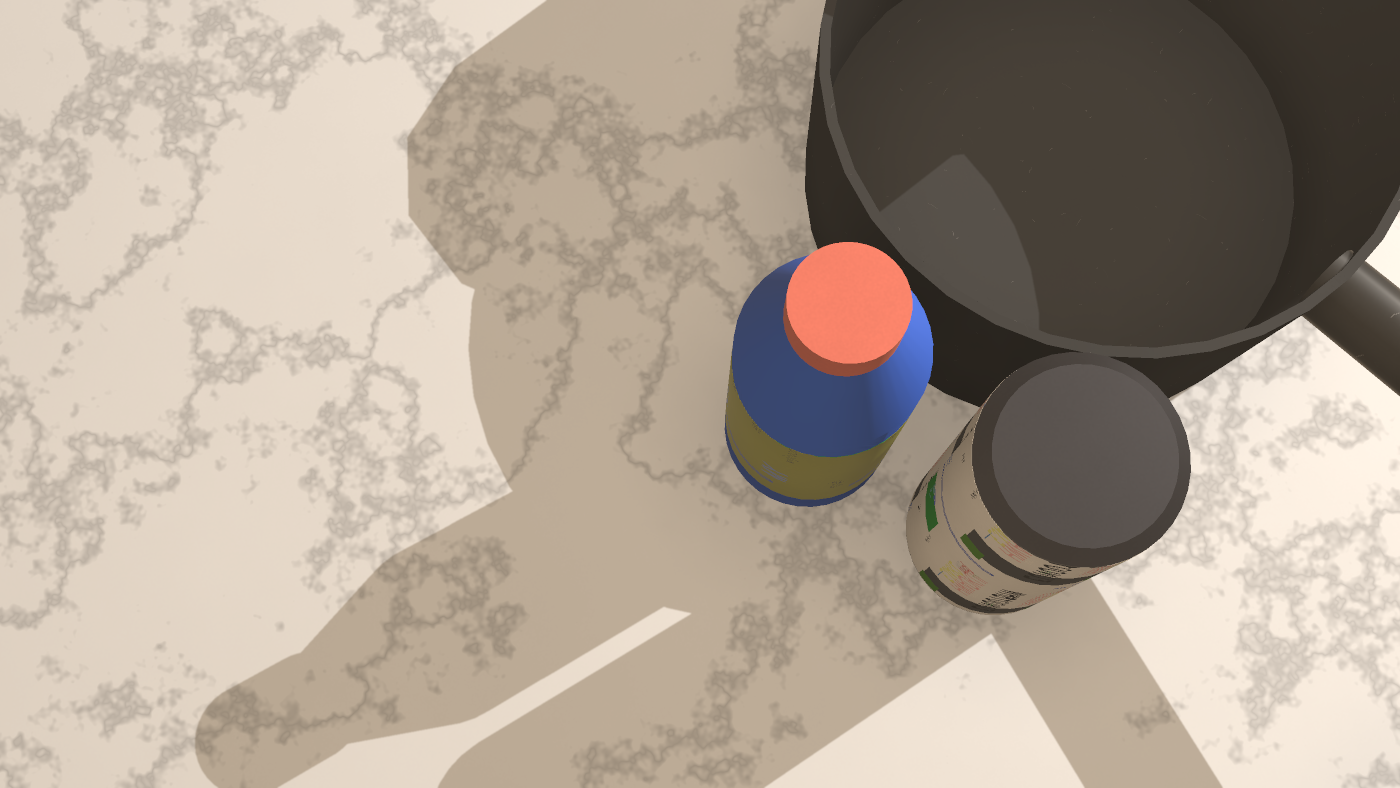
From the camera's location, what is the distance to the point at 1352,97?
1.667ft

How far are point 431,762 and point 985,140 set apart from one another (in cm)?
26.9

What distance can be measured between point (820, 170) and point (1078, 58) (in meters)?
0.123

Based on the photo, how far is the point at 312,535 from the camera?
0.530m

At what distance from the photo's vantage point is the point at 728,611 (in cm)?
52.6

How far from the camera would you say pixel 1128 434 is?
403mm

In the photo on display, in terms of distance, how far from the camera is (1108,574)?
1.737 ft

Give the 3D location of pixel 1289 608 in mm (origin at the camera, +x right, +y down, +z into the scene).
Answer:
(186, 68, 528)

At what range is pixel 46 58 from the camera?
22.25 inches

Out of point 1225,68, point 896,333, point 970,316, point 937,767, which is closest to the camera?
point 896,333

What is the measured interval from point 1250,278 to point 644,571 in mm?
219

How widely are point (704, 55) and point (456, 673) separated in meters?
0.221

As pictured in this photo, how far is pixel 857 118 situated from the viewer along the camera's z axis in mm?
558

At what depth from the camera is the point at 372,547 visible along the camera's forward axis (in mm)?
530

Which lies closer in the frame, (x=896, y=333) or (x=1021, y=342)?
(x=896, y=333)

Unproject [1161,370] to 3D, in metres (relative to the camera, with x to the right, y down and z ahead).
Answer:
(0.129, -0.007, 0.467)
